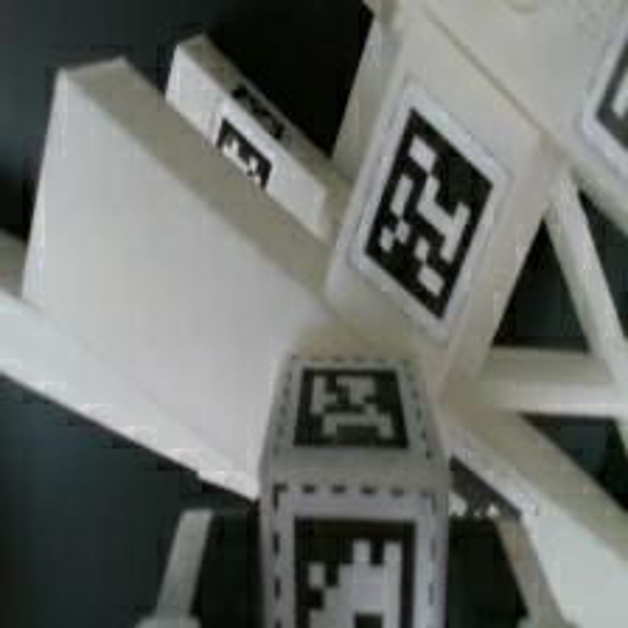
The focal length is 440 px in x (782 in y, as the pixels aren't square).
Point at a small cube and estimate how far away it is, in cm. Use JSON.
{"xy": [357, 475], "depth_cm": 6.7}
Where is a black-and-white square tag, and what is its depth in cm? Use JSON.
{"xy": [435, 197], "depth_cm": 9.5}
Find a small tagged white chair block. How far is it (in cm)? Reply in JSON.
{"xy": [180, 273], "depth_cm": 9.7}
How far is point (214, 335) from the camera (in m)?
0.100
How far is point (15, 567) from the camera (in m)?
0.236
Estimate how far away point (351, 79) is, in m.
0.184
